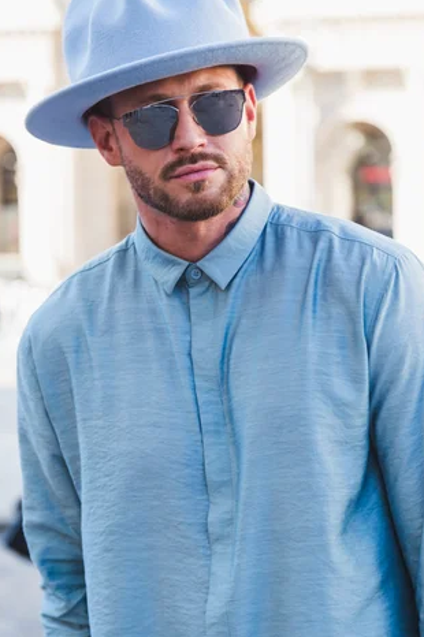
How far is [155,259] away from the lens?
1.64 meters

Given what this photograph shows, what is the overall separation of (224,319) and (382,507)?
1.00 ft

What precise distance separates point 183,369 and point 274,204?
27 centimetres

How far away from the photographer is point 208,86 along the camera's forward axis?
5.25 ft

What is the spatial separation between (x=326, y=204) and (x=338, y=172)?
1714mm

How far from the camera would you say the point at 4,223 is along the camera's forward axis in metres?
33.7

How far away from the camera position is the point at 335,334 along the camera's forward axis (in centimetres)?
151

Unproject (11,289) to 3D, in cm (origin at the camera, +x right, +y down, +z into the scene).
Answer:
(-447, -66, 2760)

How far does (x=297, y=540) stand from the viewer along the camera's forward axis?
1.49 m

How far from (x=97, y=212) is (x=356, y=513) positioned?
29431 mm

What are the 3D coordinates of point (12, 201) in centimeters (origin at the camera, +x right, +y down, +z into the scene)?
(-553, -325, 3436)

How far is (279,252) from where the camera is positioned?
1.59 m

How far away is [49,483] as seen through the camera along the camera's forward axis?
1.77 metres

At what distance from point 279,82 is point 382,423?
558 mm

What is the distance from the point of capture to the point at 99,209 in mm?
30657

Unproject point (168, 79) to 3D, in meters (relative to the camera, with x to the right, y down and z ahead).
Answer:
(-0.06, -0.31, 1.59)

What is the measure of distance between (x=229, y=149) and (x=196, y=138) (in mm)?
50

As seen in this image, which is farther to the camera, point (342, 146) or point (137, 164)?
point (342, 146)

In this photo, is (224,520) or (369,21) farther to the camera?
(369,21)

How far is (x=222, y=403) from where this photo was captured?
5.07ft

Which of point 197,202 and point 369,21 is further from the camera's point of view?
point 369,21
